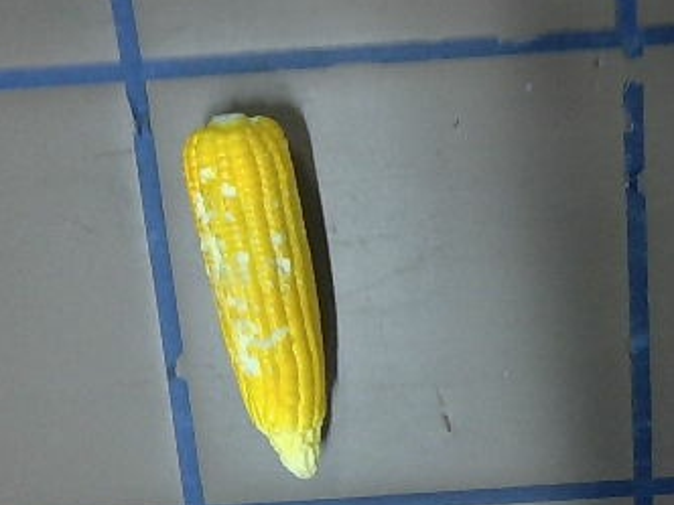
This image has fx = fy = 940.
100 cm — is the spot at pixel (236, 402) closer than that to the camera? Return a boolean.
True
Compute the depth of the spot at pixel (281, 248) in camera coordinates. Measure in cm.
43.3 cm.
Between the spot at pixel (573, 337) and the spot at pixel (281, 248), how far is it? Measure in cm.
15.8 cm.
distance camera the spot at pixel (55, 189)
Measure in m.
0.481 m.
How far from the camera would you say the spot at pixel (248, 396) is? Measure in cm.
46.2 cm.
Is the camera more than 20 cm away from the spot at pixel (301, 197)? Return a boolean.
True
